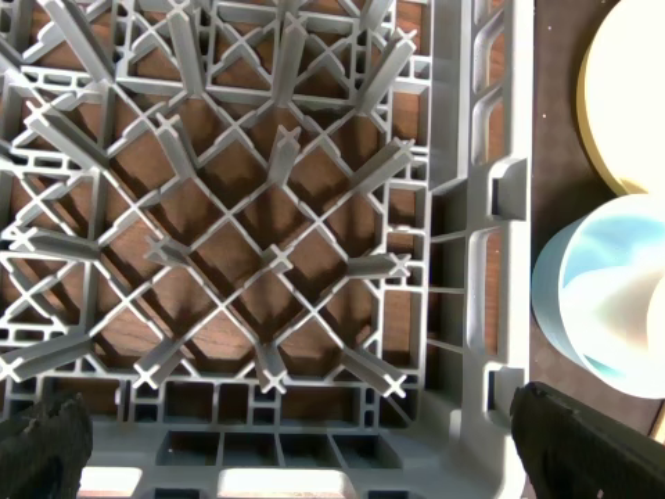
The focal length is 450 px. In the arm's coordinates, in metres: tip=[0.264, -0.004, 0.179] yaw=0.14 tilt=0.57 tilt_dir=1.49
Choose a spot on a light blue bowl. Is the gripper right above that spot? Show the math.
Light blue bowl: pixel (643, 230)
Going straight down, the gripper lands at: (253, 335)
Error right in the picture ~ 0.246 m
Error up in the picture ~ 0.066 m
Picture right, in the arm's axes = (cos(yaw), sin(yaw)) = (cos(0.14), sin(0.14)) = (0.990, 0.140)
Picture up, in the arm's axes = (-sin(yaw), cos(yaw)) = (-0.140, 0.990)
Move = error right * picture right + error up * picture up = 0.246 * (0.990, 0.140) + 0.066 * (-0.140, 0.990) = (0.234, 0.100) m
Target = tip + move = (0.264, -0.004) + (0.234, 0.100) = (0.498, 0.096) m
Distance to move = sqrt(0.234**2 + 0.100**2) = 0.254 m
Lined up (within 0.02 m)? 0.254 >= 0.02, so no
